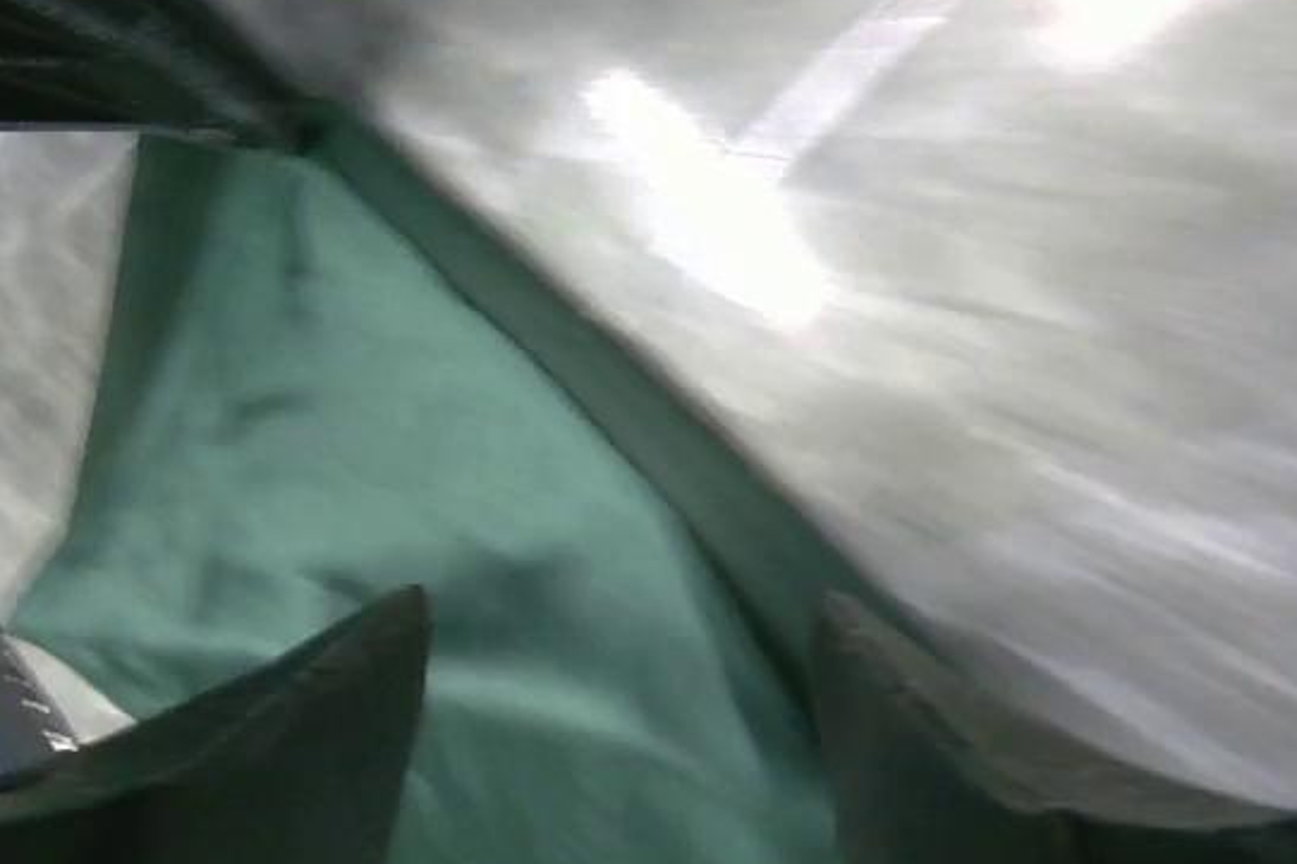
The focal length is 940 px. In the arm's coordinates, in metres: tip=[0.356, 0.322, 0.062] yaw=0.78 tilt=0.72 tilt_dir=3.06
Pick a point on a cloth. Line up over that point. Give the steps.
Cloth: pixel (324, 436)
Spot straight below the gripper: (746, 516)
Error right in the picture ~ -0.116 m
Error up in the picture ~ 0.001 m
Picture right, in the arm's axes = (cos(yaw), sin(yaw)) = (cos(0.78), sin(0.78)) = (0.711, 0.703)
Picture up, in the arm's axes = (-sin(yaw), cos(yaw)) = (-0.703, 0.711)
Move = error right * picture right + error up * picture up = -0.116 * (0.711, 0.703) + 0.001 * (-0.703, 0.711) = (-0.083, -0.081) m
Goal = tip + move = (0.356, 0.322) + (-0.083, -0.081) = (0.273, 0.241) m
Length of the move = sqrt((-0.083)**2 + (-0.081)**2) = 0.116 m
Lined up to begin with (within 0.02 m)? 0.116 >= 0.02, so no
